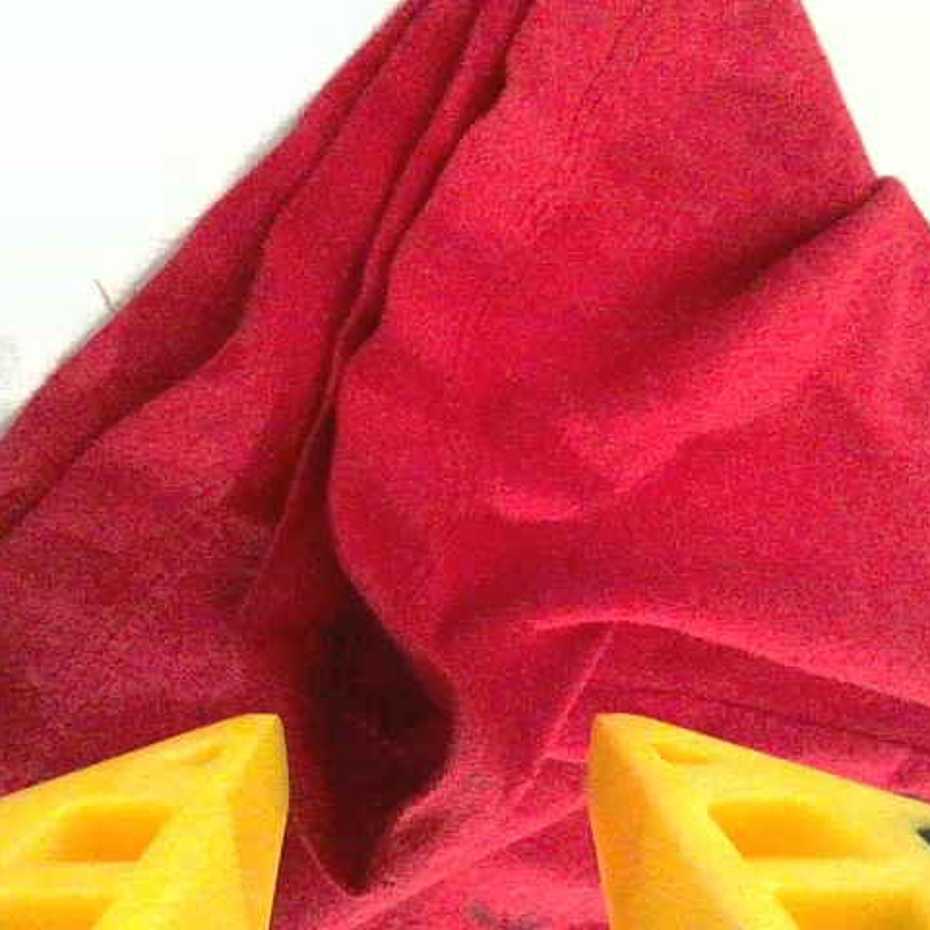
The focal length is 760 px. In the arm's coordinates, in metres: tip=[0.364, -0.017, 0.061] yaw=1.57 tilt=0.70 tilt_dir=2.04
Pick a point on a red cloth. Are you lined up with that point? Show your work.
Red cloth: pixel (562, 396)
Spot straight below the gripper: (288, 651)
Offset right in the image ≈ 0.053 m
Offset up in the image ≈ 0.040 m
Image right, in the arm's axes = (cos(yaw), sin(yaw)) = (cos(1.57), sin(1.57)) = (0.001, 1.000)
Image up, in the arm's axes = (-sin(yaw), cos(yaw)) = (-1.000, 0.001)
Move = offset right * image right + offset up * image up = 0.053 * (0.001, 1.000) + 0.040 * (-1.000, 0.001) = (-0.040, 0.053) m
New position = tip + move = (0.364, -0.017) + (-0.040, 0.053) = (0.324, 0.036) m
Distance to move = sqrt((-0.040)^2 + 0.053^2) = 0.066 m
Lined up (within 0.02 m)? 0.066 >= 0.02, so no
